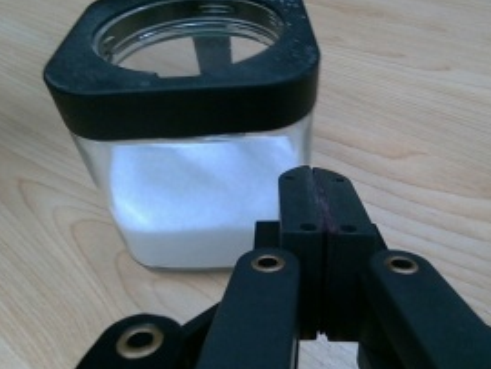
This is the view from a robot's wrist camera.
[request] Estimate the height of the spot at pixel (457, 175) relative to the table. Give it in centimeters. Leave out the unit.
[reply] 0.0
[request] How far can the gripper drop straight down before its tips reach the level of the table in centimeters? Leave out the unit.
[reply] 4.6
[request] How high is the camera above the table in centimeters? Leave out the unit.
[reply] 13.0
